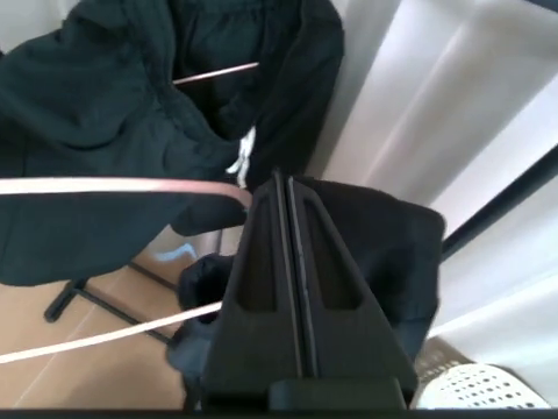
Which is the far one, the spot at <128, 37> or the spot at <206, 48>? The spot at <206, 48> lies farther out.
Straight-line distance, the spot at <357, 155> to the spot at <428, 107> (centimeters)? Roughly is fine. Somewhere around 13 cm.
Between the spot at <181, 44> and the spot at <357, 155>, how much farther out is the latter (centimeters)? Roughly is fine. Looks like 25 cm.
Distance, the spot at <272, 160> to the spot at <206, 48> (centimeters)? Roughly is fine. My estimate is 22 cm.
Tell me how far into the scene the spot at <428, 107> sits, measured from the camera. I need it in centimeters. Roughly is fine. 57 cm, roughly.
What's the depth of the spot at <272, 160> in this frame (centimeters)? Roughly is fine. Looks like 59 cm.
From this vantage point, how far off is the spot at <491, 384> (centimeters)? Roughly is fine. Around 108 cm.
